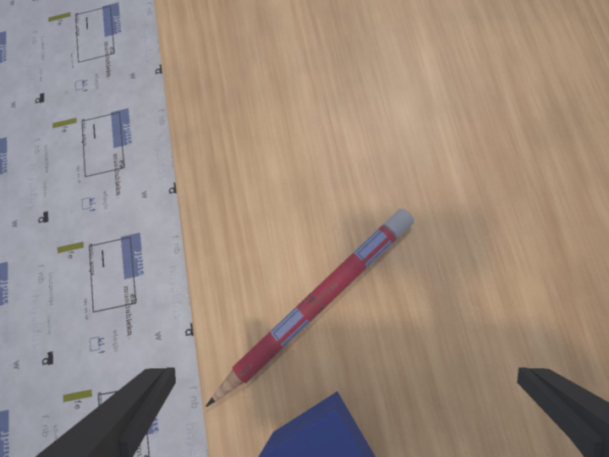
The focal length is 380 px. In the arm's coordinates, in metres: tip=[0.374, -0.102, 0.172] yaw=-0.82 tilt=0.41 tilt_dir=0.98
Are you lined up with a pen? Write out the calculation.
Pen: pixel (315, 303)
Where the gripper would land: (345, 348)
Gap right in the picture ≈ -0.013 m
Gap up in the picture ≈ 0.021 m
Picture right, in the arm's axes = (cos(yaw), sin(yaw)) = (cos(-0.82), sin(-0.82)) = (0.682, -0.731)
Picture up, in the arm's axes = (-sin(yaw), cos(yaw)) = (0.731, 0.682)
Move = gap right × picture right + gap up × picture up = -0.013 × (0.682, -0.731) + 0.021 × (0.731, 0.682) = (0.006, 0.024) m
New position = tip + move = (0.374, -0.102) + (0.006, 0.024) = (0.380, -0.078) m
Length of the move = √(0.006² + 0.024²) = 0.025 m
Lined up (within 0.02 m)? 0.025 ≥ 0.02, so no
